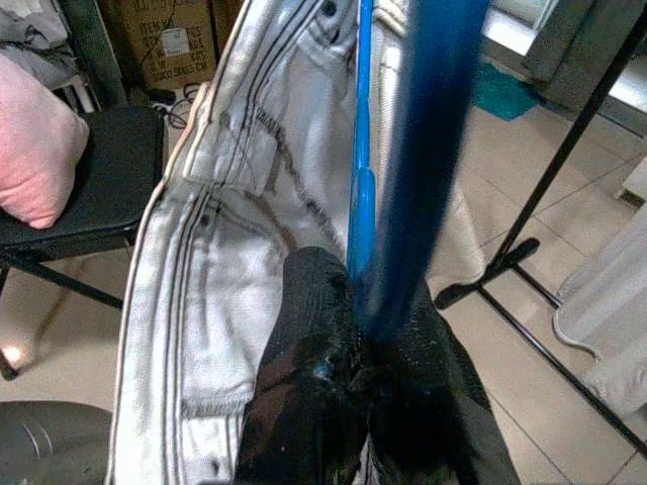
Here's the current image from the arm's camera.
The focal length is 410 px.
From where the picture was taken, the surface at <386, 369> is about 6.5 cm away.
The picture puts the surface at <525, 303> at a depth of 105.5 cm.
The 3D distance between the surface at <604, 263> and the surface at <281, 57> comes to 97.6 cm.
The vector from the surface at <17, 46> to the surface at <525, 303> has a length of 155.4 cm.
